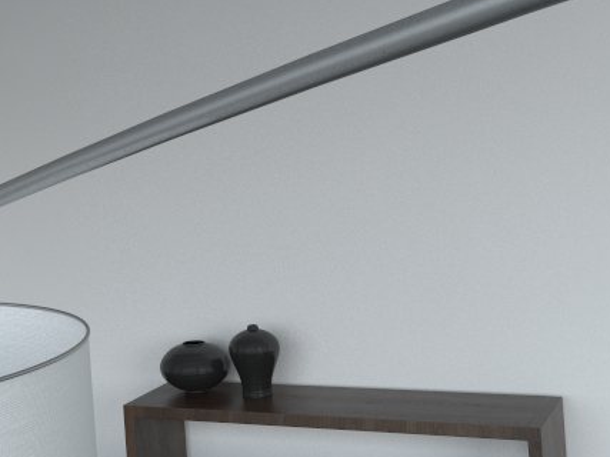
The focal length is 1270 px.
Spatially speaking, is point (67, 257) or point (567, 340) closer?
point (567, 340)

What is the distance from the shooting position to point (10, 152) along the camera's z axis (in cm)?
482

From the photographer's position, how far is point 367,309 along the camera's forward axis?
4393 millimetres

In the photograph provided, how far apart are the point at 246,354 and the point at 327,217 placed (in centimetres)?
55

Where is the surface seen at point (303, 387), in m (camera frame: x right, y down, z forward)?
(-0.01, 0.54, 4.42)

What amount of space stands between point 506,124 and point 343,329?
89 centimetres

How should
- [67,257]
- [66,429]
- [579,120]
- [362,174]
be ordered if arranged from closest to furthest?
[66,429], [579,120], [362,174], [67,257]

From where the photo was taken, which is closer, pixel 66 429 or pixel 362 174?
pixel 66 429

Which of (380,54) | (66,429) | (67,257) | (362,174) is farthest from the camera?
(67,257)

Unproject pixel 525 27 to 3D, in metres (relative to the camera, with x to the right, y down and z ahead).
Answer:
(0.69, -0.64, 4.09)

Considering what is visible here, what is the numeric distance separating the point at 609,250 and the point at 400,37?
12.7ft

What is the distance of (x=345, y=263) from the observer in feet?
14.4

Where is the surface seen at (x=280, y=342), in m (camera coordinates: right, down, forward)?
(-0.09, 0.39, 4.52)

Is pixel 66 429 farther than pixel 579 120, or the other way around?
pixel 579 120

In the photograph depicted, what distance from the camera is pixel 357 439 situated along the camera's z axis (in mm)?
4463

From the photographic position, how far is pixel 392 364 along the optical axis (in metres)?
4.39

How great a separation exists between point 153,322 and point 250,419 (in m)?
0.73

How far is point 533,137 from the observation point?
162 inches

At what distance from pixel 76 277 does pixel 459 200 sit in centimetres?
150

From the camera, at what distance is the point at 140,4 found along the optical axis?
14.9ft

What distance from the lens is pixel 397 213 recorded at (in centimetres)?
431

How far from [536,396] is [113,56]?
1.88m

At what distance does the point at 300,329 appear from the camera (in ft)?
14.7
